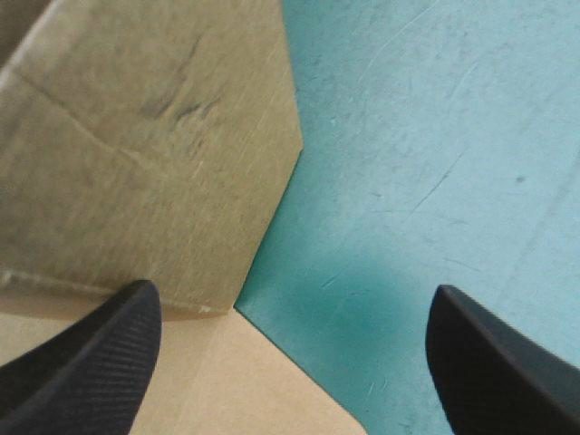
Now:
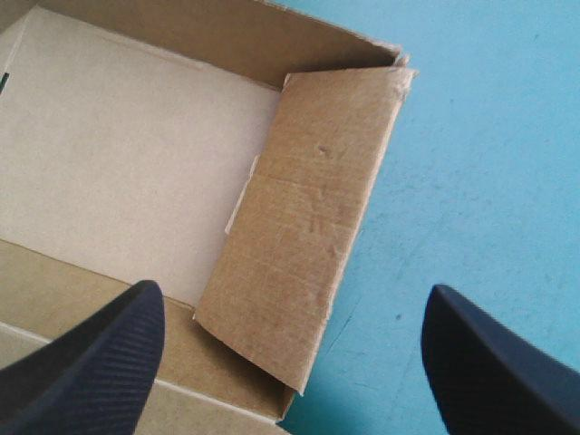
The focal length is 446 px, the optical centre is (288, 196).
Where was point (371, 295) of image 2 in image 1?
[481, 148]
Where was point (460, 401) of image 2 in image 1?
on the gripper
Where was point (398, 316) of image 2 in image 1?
[519, 179]
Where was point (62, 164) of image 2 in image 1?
out of view
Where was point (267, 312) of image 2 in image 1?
moved
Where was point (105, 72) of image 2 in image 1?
out of view
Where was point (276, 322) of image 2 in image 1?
moved
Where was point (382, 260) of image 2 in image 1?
[503, 103]
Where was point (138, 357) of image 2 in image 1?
on the gripper
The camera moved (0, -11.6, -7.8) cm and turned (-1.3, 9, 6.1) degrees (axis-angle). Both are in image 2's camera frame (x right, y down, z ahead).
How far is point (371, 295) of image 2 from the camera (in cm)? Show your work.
Same point in image 1: (481, 148)
Lens distortion: small
Corrected for the turn = (481, 148) rotated by (1.3, -9, -6.1) degrees = (397, 125)
Parallax in y = 125 − 295 = -170 px
Pixels from centre = 125 − 196 = -71 px
Depth = (focal length × move down − pixels from centre × move ahead) ÷ parallax = (446 × (-11.6) − (-71) × (-7.8)) ÷ (-170) = (-5173.6 − 553.8) ÷ (-170) = -5727.4 ÷ (-170) = 33.7 cm
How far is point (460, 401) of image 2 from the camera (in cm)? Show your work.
Same point in image 1: it moves with the camera, so can't triangulate
Depth by eye ≈ 9.9 cm
